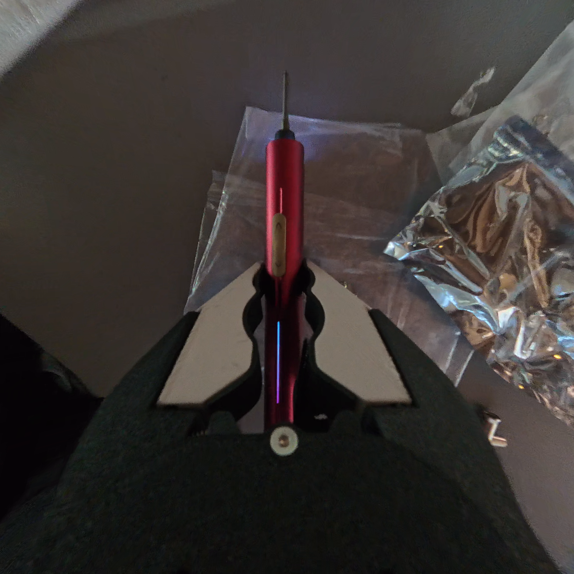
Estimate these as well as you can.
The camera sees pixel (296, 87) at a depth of 14.2 cm.
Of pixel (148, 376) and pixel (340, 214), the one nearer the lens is pixel (148, 376).
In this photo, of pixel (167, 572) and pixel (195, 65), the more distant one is pixel (195, 65).
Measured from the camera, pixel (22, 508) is 19.9 cm away.
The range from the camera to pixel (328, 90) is 14.0 cm.
